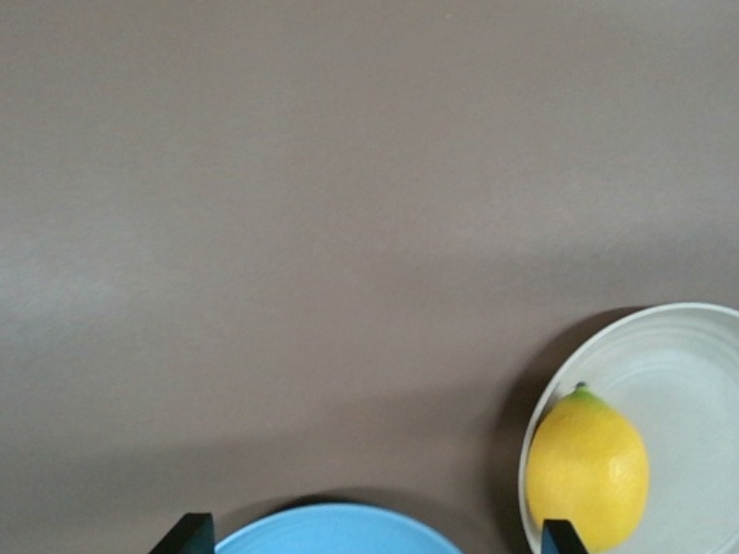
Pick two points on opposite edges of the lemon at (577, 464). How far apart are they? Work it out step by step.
Actual size ≈ 6.4 cm
Edges: (531, 443), (646, 496)
Size in the image = √((646 − 531)² + (496 − 443)²) = 127 px
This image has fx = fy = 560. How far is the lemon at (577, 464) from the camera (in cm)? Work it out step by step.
Distance = focal length × actual size ÷ size in the image = 560 × 6.4 ÷ 127 = 28.2 cm
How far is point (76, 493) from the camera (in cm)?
30.0
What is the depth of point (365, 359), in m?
0.316
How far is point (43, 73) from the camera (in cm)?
27.8
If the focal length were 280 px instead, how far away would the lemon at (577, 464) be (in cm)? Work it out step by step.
Distance = focal length × actual size ÷ size in the image = 280 × 6.4 ÷ 127 = 14.1 cm
